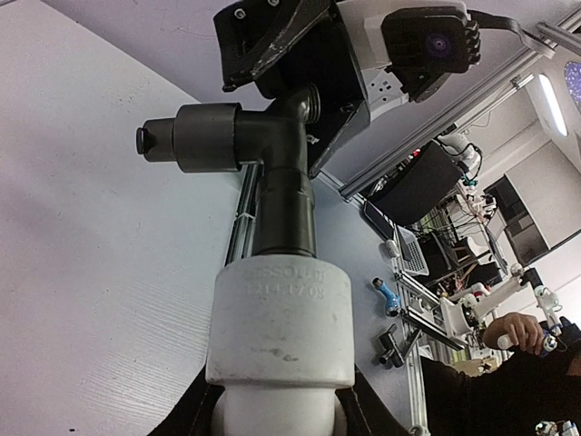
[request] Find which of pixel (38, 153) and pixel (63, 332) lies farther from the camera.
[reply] pixel (38, 153)
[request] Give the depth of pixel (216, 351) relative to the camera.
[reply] 66 mm
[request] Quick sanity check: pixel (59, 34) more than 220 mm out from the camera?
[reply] yes
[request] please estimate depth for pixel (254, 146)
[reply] 116 mm
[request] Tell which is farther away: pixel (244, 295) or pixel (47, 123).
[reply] pixel (47, 123)
